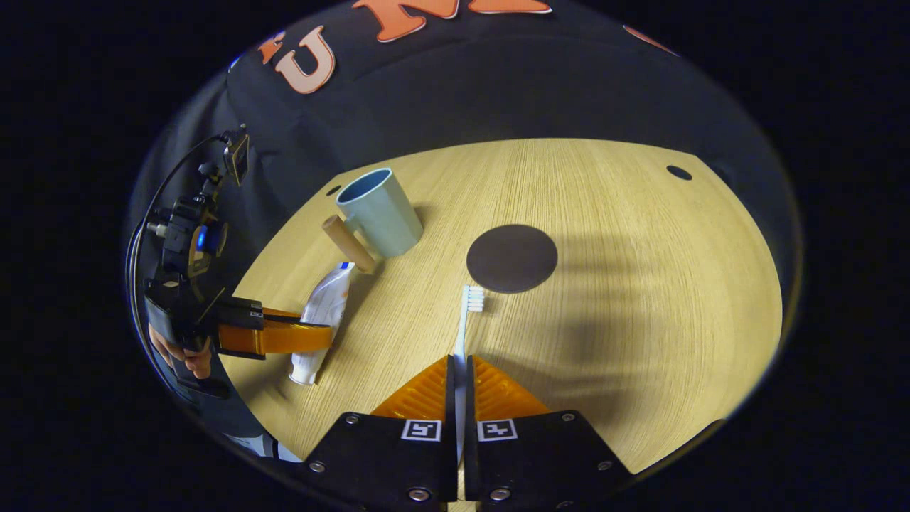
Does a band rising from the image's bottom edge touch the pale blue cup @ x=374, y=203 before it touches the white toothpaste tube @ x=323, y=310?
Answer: No
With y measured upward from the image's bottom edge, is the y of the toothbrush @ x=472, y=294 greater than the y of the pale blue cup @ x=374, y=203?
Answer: No
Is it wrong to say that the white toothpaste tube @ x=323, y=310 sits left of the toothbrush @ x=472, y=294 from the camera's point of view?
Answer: No
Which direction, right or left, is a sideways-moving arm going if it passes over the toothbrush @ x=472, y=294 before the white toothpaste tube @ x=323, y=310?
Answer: Left
